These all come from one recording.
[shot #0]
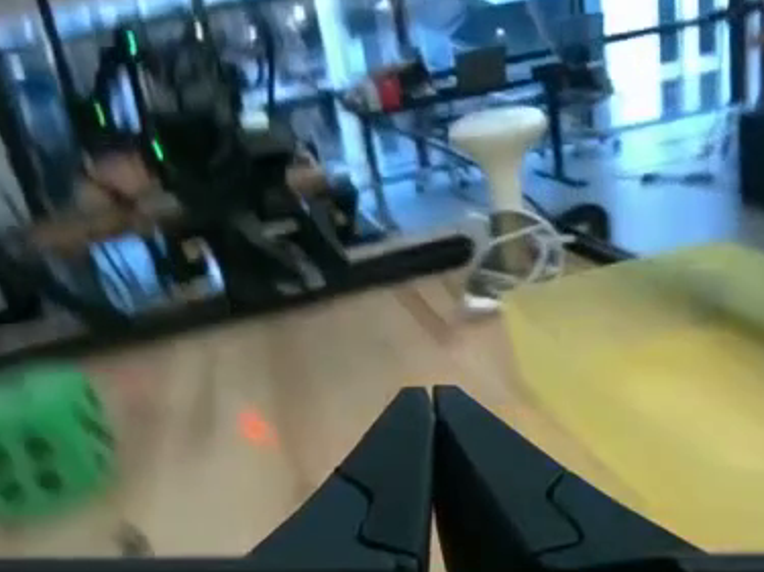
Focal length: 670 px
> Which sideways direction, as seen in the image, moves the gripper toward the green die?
left
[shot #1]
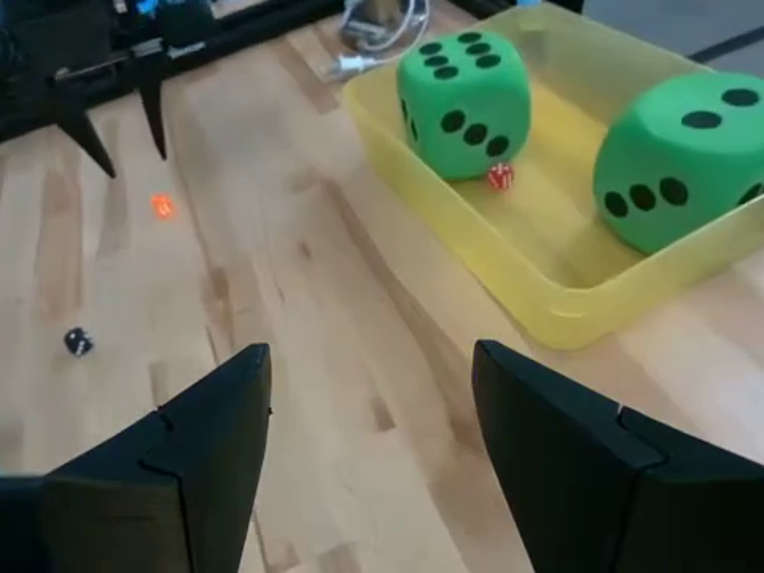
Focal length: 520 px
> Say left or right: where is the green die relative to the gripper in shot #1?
right
